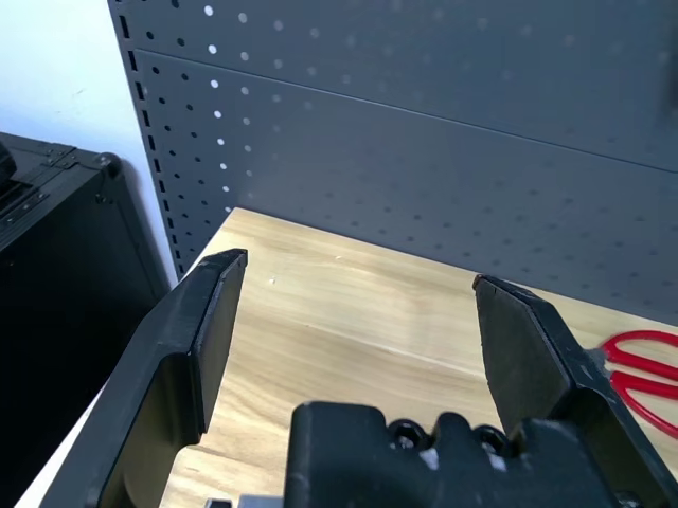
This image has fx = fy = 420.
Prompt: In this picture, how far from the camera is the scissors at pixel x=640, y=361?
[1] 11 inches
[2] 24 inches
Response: 1

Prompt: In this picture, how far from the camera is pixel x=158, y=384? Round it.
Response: 3 inches

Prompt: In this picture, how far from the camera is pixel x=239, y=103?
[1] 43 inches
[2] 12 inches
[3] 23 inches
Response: 2

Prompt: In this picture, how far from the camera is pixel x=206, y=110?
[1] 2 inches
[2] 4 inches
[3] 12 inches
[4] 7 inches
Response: 3

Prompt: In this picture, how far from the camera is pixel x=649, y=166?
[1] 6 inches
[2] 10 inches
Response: 2

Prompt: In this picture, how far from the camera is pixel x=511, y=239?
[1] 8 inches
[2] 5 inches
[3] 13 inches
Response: 3

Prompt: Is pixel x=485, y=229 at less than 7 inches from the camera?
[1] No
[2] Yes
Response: 1

